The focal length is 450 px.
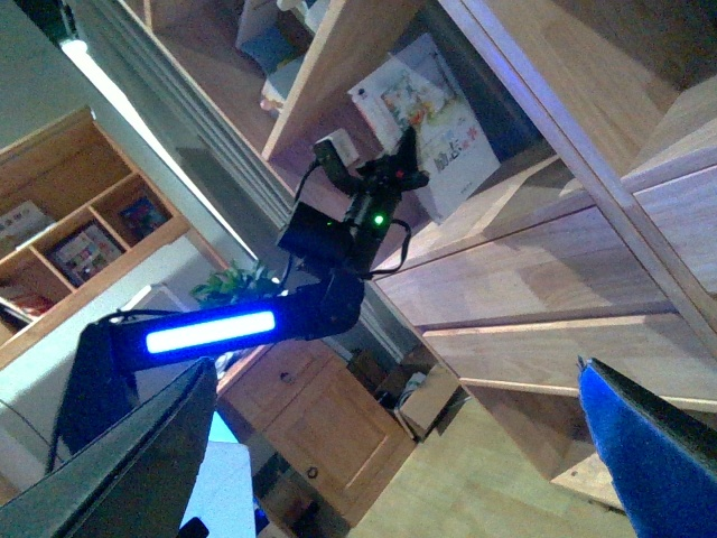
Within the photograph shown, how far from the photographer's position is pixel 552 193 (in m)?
0.513

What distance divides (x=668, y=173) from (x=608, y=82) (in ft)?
0.373

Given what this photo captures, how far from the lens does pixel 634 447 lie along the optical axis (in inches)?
3.27

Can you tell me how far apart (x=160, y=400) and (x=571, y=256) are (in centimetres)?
52.4

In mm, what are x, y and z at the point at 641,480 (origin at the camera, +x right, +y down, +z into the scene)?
(53, 38, 82)

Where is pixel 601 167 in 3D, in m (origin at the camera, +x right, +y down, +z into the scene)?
(0.227, -0.099, 0.414)

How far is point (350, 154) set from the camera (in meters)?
0.533

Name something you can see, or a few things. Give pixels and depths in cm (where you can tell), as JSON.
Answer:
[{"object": "paperback", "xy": [431, 124], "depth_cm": 69.5}, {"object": "low wooden cabinet", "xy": [304, 426]}]

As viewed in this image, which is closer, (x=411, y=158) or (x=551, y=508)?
(x=411, y=158)

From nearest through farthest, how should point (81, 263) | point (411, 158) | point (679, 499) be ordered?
1. point (679, 499)
2. point (411, 158)
3. point (81, 263)

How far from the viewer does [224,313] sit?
45.4cm

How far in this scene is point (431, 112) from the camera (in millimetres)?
690

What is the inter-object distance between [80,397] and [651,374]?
2.135ft

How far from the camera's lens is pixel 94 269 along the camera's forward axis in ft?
5.877

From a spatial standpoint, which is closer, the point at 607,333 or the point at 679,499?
the point at 679,499

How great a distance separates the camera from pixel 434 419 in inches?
68.57

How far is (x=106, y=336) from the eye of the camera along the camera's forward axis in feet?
1.381

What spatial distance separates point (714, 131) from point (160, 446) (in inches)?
17.46
